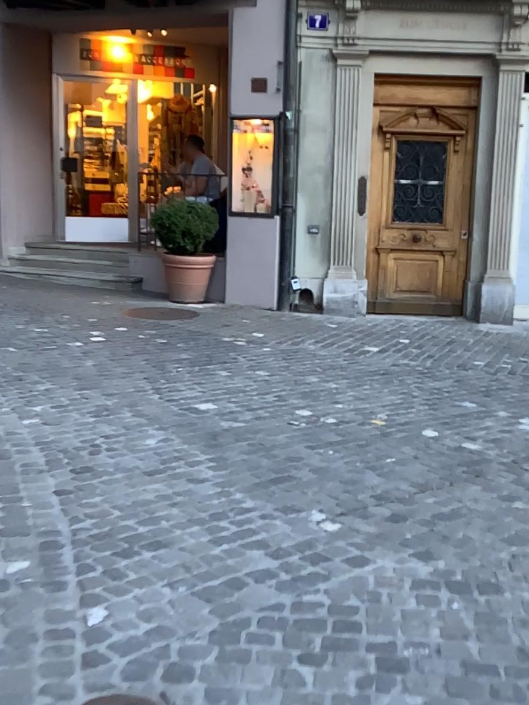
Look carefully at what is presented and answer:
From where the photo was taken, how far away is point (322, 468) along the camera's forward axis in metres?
4.25

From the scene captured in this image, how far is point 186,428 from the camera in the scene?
4881mm

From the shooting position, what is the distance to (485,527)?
11.6 ft

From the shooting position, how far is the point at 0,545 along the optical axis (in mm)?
3253

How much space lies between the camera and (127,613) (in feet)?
9.10

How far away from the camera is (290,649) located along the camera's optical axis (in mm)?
2571

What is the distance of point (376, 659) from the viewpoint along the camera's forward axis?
99.6 inches

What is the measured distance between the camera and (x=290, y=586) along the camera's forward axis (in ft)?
9.77

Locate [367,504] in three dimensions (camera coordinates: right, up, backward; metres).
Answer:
(0.41, -0.60, -3.77)

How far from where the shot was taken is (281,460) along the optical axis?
4.38m
